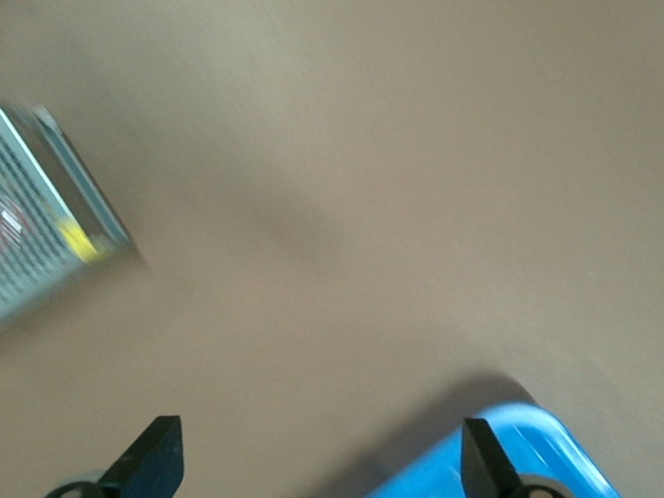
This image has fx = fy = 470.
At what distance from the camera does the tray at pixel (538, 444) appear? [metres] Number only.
0.29
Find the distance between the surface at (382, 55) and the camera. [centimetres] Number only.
30
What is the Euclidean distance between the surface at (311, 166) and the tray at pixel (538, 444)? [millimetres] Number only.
229
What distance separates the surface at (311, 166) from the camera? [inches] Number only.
12
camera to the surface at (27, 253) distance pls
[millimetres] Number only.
275
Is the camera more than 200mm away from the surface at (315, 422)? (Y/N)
Y
